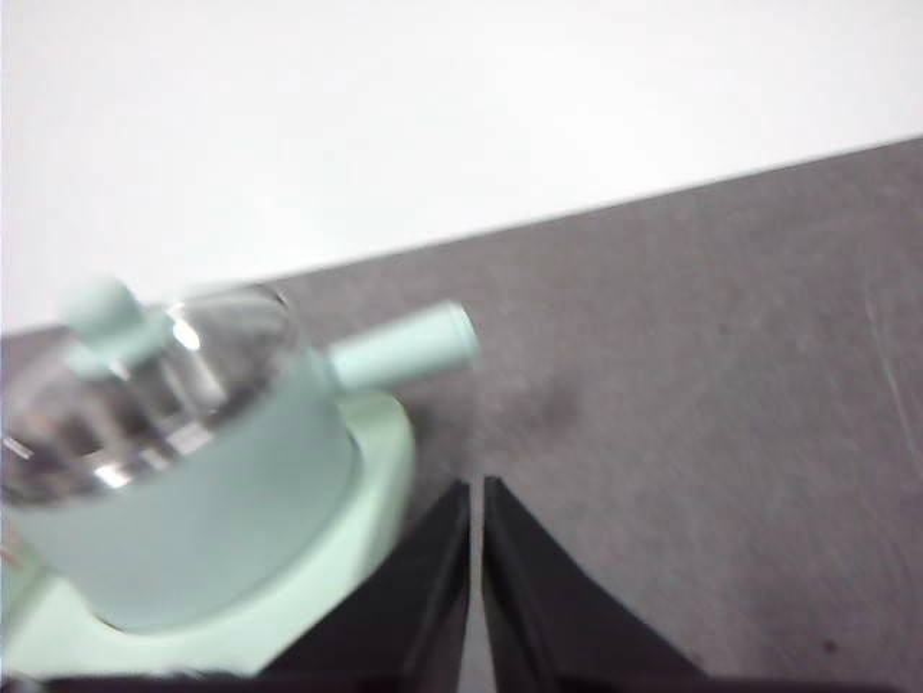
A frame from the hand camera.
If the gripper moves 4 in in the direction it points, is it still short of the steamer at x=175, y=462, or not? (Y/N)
Y
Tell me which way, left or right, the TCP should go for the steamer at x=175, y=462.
Left
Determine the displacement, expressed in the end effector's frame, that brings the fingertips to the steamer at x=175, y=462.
Left by 4.7 in; down by 2.6 in; forward by 4.8 in
